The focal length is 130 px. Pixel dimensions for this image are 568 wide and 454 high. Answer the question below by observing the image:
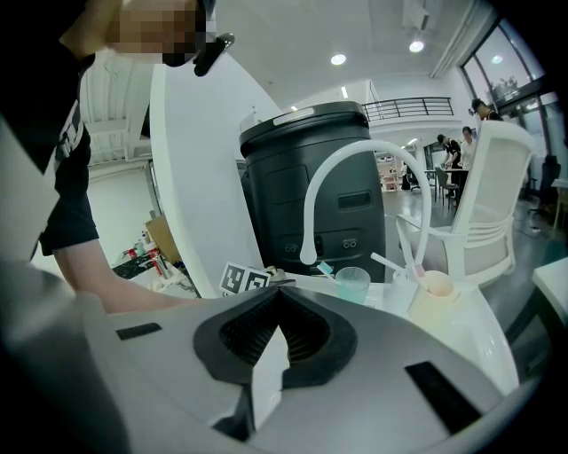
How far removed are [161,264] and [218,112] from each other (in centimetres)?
81.7

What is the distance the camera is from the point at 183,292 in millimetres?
508

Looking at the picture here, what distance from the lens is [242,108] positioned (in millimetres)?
1574

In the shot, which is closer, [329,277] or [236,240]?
[329,277]

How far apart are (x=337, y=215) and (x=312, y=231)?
28.8cm

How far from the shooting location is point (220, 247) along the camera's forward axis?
0.40m

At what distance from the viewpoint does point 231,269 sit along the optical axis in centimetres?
26.7

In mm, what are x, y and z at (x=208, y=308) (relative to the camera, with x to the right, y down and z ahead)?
(-43, 50, 64)

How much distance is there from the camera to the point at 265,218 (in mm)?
550

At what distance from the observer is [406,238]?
19.27 inches

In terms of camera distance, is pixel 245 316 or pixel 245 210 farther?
pixel 245 210

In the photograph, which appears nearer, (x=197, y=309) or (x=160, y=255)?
(x=197, y=309)

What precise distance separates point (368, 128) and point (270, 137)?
36.8 cm

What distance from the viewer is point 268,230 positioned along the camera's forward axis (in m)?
0.56

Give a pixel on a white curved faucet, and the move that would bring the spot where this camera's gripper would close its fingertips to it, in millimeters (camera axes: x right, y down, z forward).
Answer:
(365, 147), offset (116, -152, 39)

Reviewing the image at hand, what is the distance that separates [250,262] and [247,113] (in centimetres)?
216.3

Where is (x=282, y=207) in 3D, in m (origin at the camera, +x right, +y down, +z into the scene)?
(0.001, -0.055, 0.506)

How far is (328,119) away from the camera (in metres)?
0.35
